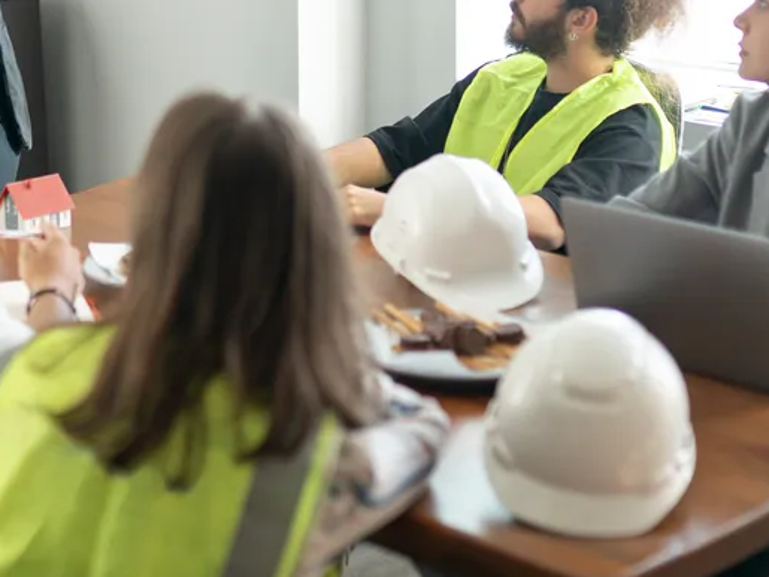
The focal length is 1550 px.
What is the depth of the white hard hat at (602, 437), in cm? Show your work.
Edges: (589, 309), (589, 537)
Physical size ≈ 19.6 cm
Size in pixels = 537 − 309 = 228 px
Depth = focal length × physical size / size in pixels = 1550 × 19.6 / 228 = 133.2 cm
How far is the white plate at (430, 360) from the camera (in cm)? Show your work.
Edges: (365, 329), (502, 376)
Physical size ≈ 15.6 cm
Size in pixels = √((502 − 365)² + (376 − 329)²) = 145 px
Depth = focal length × physical size / size in pixels = 1550 × 15.6 / 145 = 166.8 cm
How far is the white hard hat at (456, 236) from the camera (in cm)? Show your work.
Edges: (394, 182), (539, 291)
Physical size ≈ 22.5 cm
Size in pixels = √((539 − 394)² + (291 − 182)²) = 181 px
Depth = focal length × physical size / size in pixels = 1550 × 22.5 / 181 = 192.7 cm
